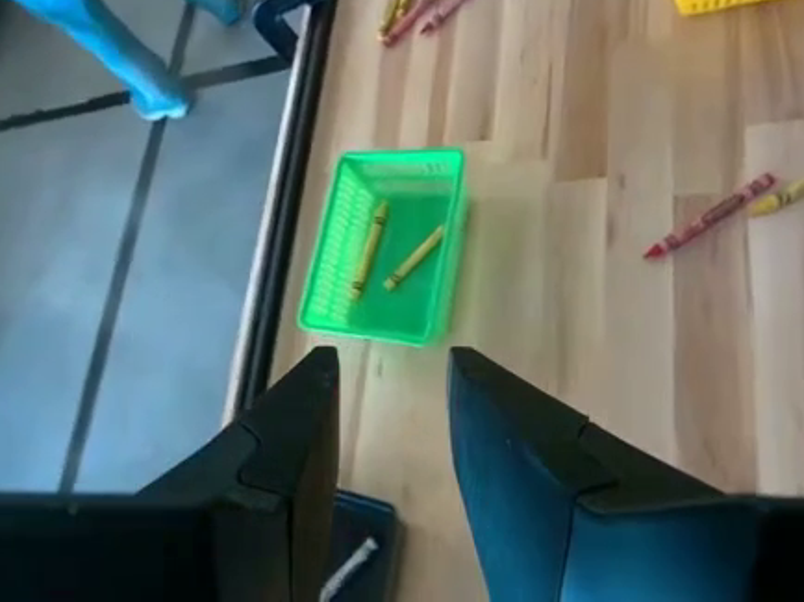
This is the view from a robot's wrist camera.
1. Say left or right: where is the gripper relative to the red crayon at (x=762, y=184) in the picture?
left
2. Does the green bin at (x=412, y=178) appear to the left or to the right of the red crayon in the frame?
left
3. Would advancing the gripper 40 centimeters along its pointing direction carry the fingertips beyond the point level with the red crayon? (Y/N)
Y
